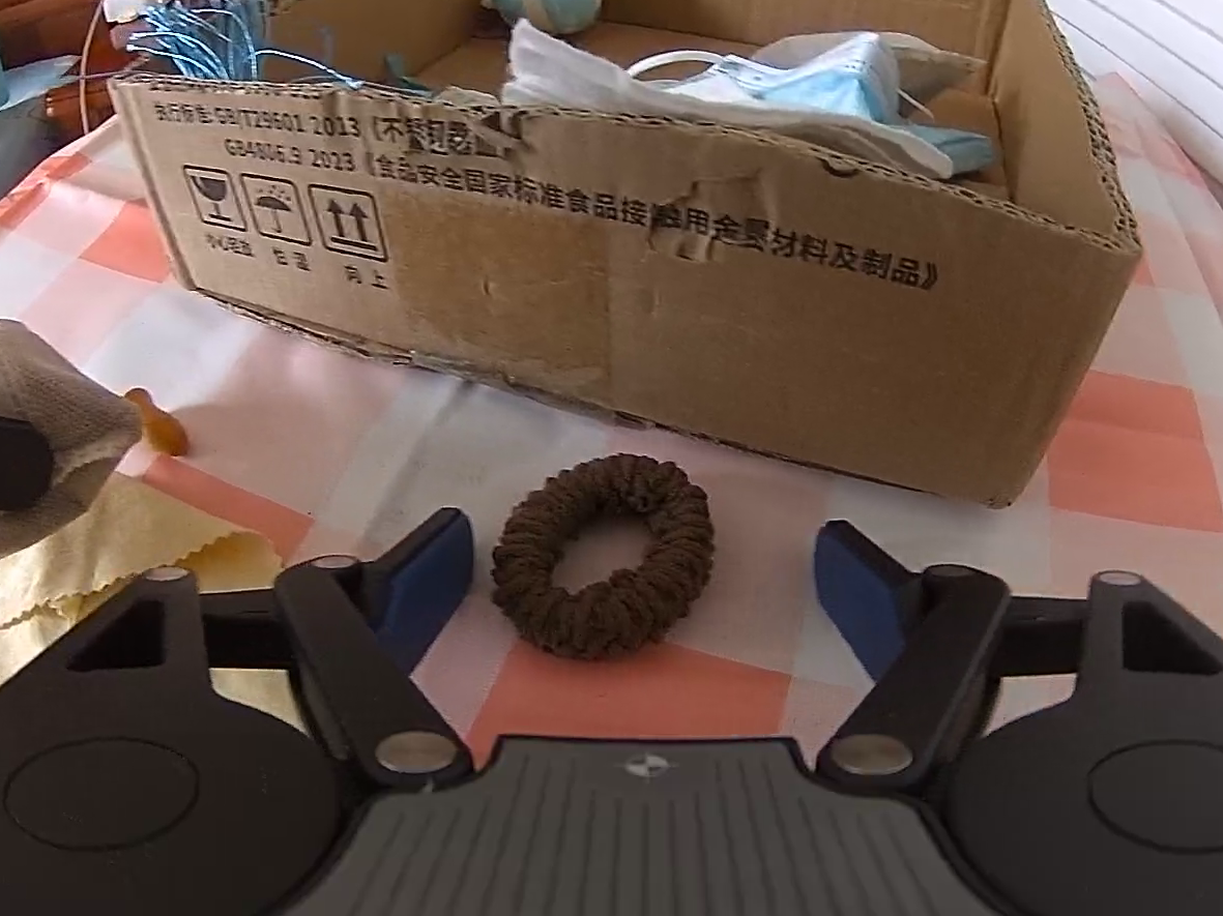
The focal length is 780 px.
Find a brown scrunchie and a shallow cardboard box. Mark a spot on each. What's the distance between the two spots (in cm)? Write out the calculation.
Brown scrunchie: at (629, 610), depth ≈ 14.2 cm
Shallow cardboard box: at (766, 292), depth ≈ 14.5 cm
Gap across the image ≈ 6.6 cm
Depth gap = 14.5 - 14.2 = 0.3 cm
Straight-line distance = sqrt(gap across the image^2 + depth gap^2) = sqrt(6.6^2 + 0.3^2) = 6.6 cm
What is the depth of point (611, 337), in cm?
16.7
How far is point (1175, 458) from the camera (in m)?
0.179
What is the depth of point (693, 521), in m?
0.154
